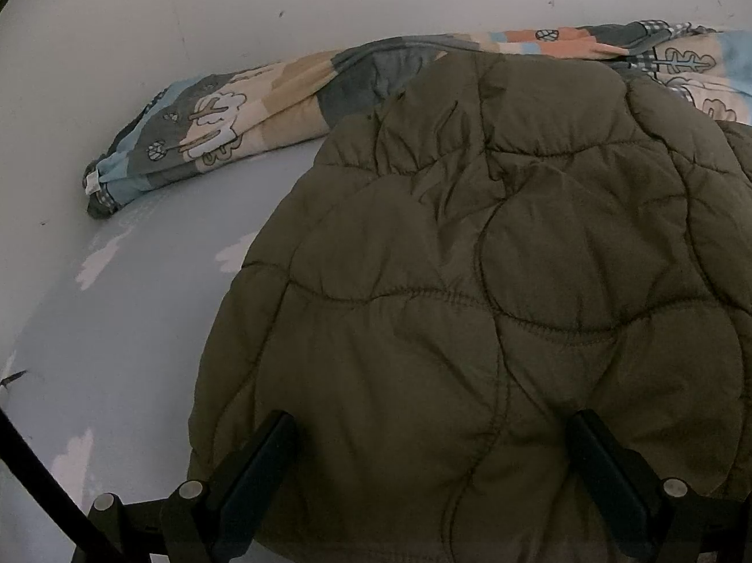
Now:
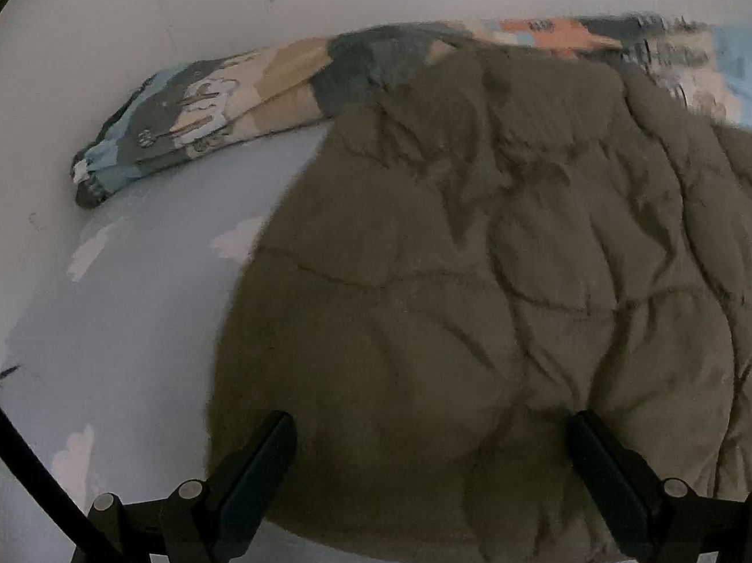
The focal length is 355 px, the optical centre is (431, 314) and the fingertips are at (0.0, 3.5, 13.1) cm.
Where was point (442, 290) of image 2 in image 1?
[425, 306]
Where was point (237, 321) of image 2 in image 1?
[223, 334]
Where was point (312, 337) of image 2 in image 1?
[293, 352]
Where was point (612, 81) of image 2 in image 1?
[613, 83]
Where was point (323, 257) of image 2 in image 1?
[307, 270]
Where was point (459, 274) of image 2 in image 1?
[443, 289]
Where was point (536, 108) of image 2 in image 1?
[531, 112]
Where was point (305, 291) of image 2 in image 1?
[289, 305]
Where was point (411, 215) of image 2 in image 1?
[398, 226]
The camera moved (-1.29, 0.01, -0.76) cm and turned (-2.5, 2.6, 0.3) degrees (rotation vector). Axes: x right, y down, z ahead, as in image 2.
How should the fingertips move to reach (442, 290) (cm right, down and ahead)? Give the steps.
Same point in image 1: (425, 306)
Lens distortion: small
Corrected for the turn = (425, 306) rotated by (2.5, -2.6, -0.3) degrees = (409, 291)
Shift in x = 409 - 442 = -33 px
Pixels from centre = 409 - 431 = -22 px
Depth = (focal length × move right - pixels from centre × move ahead) / shift = (355 × (-1.29) - (-22) × (-0.76)) / (-33) = (-457.95 - 16.72) / (-33) = -474.67 / (-33) = 14.4 cm
Right of the camera = (x - centre x) × depth / focal length = (442 - 431) × 14.4 / 355 = 0.4 cm
Down from the camera = (y - centre y) × depth / focal length = (290 - 314) × 14.4 / 355 = -1.0 cm
From the fingertips = (right, down, depth) - fingertips = (0.4, -1.0, 14.4) - (0.0, 3.5, 13.1) = (0.4, -4.5, 1.3) cm
Would the fingertips close on that exact spot? no
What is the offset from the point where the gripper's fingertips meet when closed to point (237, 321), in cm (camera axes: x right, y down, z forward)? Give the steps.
Same point in image 1: (223, 334)
Lens distortion: too large to triangulate
Estimated depth ≈ 15.0 cm
Right of the camera ≈ -9.2 cm
Down from the camera ≈ 0.3 cm
From the fingertips = (right, down, depth) - fingertips = (-9.2, 0.3, 15.0) - (0.0, 3.5, 13.1) = (-9.2, -3.2, 1.9) cm
Would the fingertips close on that exact spot? no
